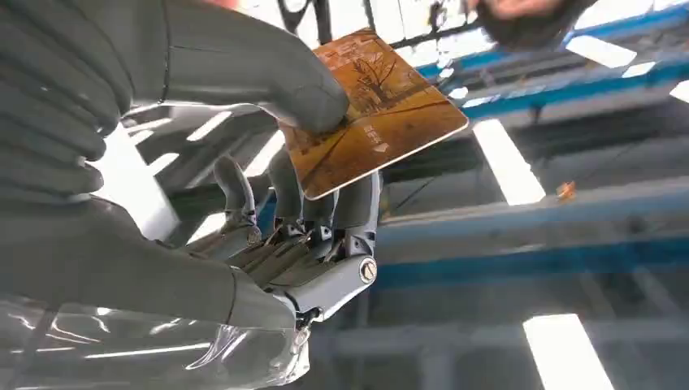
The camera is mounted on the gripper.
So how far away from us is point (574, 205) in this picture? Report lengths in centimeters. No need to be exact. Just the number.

216

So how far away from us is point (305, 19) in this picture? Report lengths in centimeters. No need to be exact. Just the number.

162

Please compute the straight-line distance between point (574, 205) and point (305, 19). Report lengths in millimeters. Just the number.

1904

